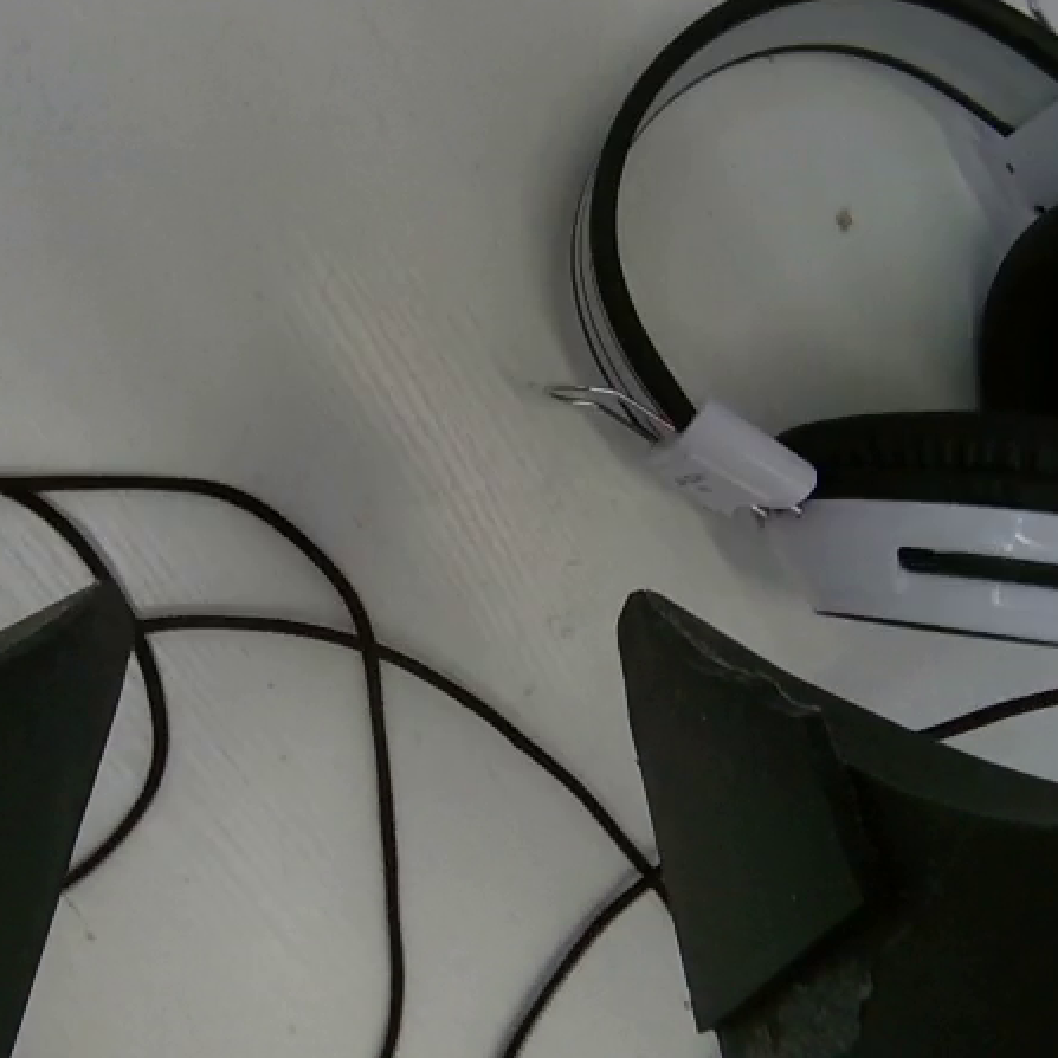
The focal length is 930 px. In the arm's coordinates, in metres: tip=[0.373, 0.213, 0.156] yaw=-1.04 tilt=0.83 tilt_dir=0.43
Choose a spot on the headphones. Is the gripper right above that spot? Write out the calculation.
Headphones: pixel (1007, 519)
Going straight down, the gripper lands at: (338, 528)
Gap right in the image ~ 0.149 m
Gap up in the image ~ 0.010 m
Image right, in the arm's axes = (cos(yaw), sin(yaw)) = (cos(-1.04), sin(-1.04)) = (0.506, -0.862)
Image up, in the arm's axes = (-sin(yaw), cos(yaw)) = (0.862, 0.506)
Move = gap right * image right + gap up * image up = 0.149 * (0.506, -0.862) + 0.010 * (0.862, 0.506) = (0.084, -0.123) m
Goal = tip + move = (0.373, 0.213) + (0.084, -0.123) = (0.457, 0.090) m
Distance to move = sqrt(0.084**2 + (-0.123)**2) = 0.149 m
Lined up (within 0.02 m)? 0.149 >= 0.02, so no
